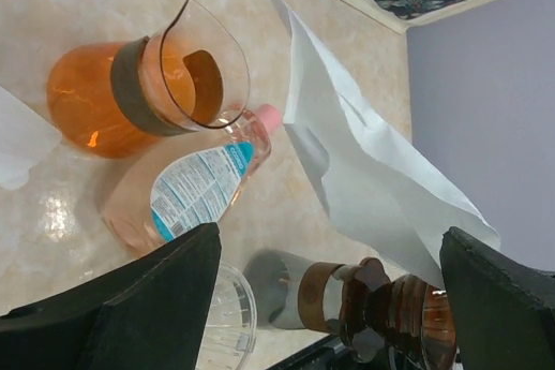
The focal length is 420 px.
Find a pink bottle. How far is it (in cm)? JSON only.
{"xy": [184, 182], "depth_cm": 33.7}
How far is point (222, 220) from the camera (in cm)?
43.4
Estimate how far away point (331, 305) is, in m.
0.392
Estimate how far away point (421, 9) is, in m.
0.707
